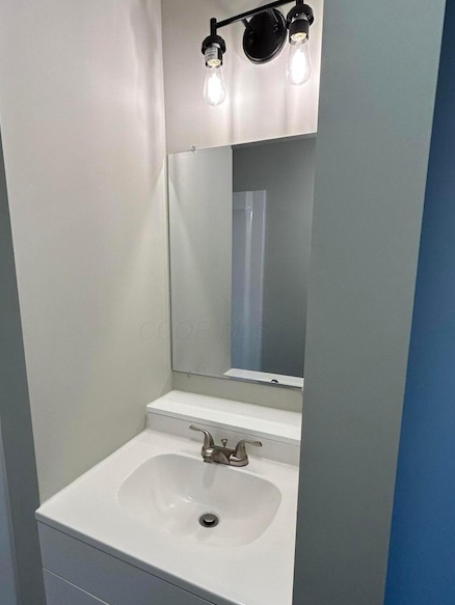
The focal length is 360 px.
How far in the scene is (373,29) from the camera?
0.47 meters

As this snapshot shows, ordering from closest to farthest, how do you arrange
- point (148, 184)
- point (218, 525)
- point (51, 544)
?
point (51, 544) → point (218, 525) → point (148, 184)

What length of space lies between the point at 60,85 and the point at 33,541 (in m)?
1.17

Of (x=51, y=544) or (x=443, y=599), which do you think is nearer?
(x=51, y=544)

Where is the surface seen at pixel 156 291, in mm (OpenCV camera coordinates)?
(-268, -35, 1332)

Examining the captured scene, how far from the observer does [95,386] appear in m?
1.04

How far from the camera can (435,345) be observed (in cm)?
112

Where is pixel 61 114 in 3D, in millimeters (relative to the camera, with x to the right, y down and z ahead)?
(-415, -462, 910)

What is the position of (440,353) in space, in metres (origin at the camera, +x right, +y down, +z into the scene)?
(0.63, 0.16, 1.11)

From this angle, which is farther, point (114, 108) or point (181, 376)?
point (181, 376)

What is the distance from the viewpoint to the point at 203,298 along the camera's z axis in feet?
4.46

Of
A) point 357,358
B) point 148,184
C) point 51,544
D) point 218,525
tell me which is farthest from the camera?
point 148,184

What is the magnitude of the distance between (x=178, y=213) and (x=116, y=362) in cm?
60

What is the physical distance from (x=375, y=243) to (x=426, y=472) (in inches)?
39.5

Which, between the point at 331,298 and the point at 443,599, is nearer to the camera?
the point at 331,298

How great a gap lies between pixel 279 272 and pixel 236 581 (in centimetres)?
86

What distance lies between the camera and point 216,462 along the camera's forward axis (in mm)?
1079

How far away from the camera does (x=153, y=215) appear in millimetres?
1299

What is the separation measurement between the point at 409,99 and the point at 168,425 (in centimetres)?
113

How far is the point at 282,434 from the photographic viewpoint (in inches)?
42.9

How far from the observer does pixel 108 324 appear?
3.59 feet

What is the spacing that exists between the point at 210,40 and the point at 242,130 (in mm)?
258

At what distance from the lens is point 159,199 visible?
1.33m
